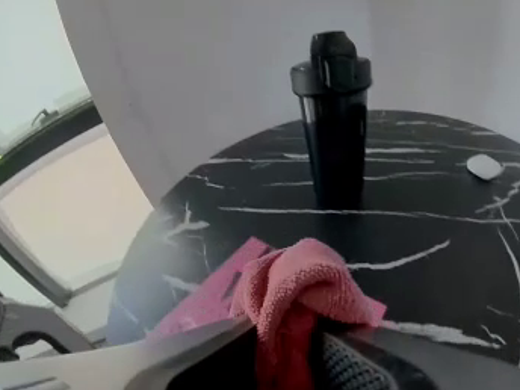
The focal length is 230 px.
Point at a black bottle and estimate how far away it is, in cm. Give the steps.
Pixel: (334, 129)
Endpoints: (303, 120), (366, 120)
Size in the image = 366 − 303 = 63 px
True size ≈ 7.2 cm
Depth = focal length × true size ÷ size in the image = 230 × 7.2 ÷ 63 = 26.3 cm
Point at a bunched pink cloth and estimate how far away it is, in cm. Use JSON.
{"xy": [304, 295], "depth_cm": 9.0}
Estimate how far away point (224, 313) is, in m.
0.197
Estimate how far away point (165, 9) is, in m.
0.490
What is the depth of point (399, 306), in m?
0.200
